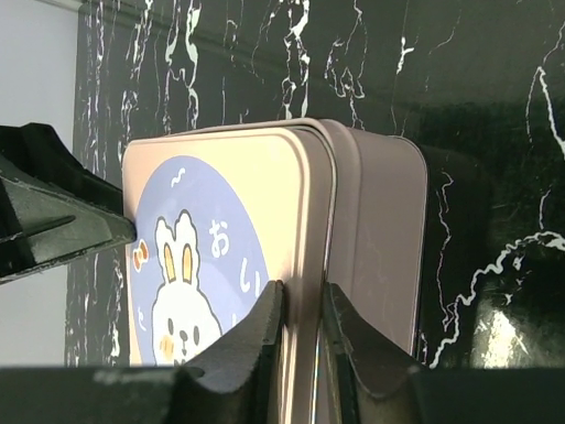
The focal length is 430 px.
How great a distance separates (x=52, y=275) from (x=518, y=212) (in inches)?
29.44

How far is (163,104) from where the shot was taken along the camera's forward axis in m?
0.404

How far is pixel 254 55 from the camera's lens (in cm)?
29.0

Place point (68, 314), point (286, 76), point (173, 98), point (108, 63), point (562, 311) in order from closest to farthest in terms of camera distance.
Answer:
point (562, 311), point (286, 76), point (173, 98), point (108, 63), point (68, 314)

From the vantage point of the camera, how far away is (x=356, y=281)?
0.152 meters

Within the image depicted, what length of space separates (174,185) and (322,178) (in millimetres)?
100

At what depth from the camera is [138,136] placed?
0.453m

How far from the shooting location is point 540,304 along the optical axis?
0.144 m

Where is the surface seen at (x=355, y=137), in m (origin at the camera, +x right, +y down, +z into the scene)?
(0.025, -0.025, 0.147)

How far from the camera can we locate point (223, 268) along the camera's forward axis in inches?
7.07

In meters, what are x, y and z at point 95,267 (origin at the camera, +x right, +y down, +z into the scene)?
(-0.242, 0.072, 0.570)

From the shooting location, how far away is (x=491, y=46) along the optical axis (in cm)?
16.3

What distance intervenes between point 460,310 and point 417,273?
2.2 centimetres

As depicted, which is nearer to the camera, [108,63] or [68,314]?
[108,63]

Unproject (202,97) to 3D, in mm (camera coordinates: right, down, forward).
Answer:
(-62, -89, 346)

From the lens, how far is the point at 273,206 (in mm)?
146

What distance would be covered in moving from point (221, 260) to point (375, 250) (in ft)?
0.210

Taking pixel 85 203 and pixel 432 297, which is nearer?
pixel 432 297

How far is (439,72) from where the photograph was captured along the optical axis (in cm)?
18.0

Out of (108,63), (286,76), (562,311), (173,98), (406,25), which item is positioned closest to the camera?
(562,311)

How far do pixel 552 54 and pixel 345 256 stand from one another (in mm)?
100

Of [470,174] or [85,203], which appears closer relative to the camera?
[470,174]

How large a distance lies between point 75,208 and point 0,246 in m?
0.047
